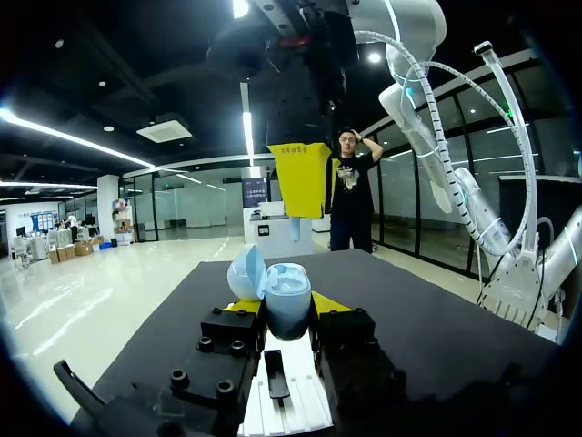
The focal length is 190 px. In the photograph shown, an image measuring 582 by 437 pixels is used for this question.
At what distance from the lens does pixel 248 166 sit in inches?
198.86

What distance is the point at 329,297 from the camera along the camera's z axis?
0.407 m

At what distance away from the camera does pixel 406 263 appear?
2.294m

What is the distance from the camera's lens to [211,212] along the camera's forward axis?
4833 millimetres

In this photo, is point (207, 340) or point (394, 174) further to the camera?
point (394, 174)

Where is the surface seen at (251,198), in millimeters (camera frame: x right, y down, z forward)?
(-966, -516, 4219)

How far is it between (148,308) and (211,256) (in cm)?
182.1

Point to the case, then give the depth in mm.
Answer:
(286, 299), 94 mm

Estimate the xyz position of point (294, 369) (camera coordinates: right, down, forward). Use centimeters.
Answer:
(0.0, 18.9, 19.4)

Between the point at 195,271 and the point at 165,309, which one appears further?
the point at 195,271

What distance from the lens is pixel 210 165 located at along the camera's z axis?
483.2cm

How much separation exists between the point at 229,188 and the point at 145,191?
2.764 metres

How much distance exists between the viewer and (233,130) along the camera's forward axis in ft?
12.443

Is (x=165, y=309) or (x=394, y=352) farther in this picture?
(x=165, y=309)

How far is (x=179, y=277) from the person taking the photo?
2.128 m

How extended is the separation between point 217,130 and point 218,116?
2.089 feet

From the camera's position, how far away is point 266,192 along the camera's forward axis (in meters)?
4.265

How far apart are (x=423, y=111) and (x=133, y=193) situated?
7308 millimetres
